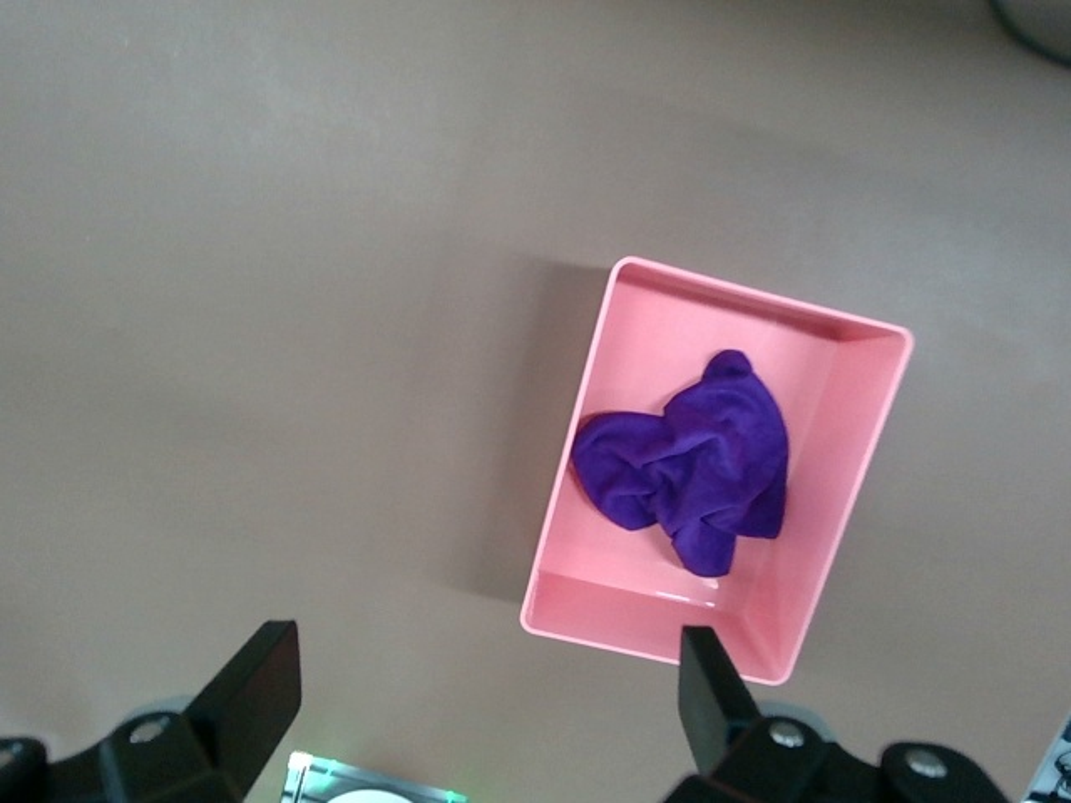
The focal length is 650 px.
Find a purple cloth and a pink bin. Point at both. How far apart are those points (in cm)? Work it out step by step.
Purple cloth: pixel (700, 469), depth: about 58.8 cm
Pink bin: pixel (608, 586), depth: about 64.1 cm
Gap across the image: about 14.4 cm
Depth gap = 64.1 - 58.8 = 5.3 cm
Distance = sqrt(gap across the image^2 + depth gap^2) = sqrt(14.4^2 + 5.3^2) = 15.3 cm
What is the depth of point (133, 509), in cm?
62.0
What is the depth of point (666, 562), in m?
0.636
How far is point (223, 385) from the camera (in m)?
0.593
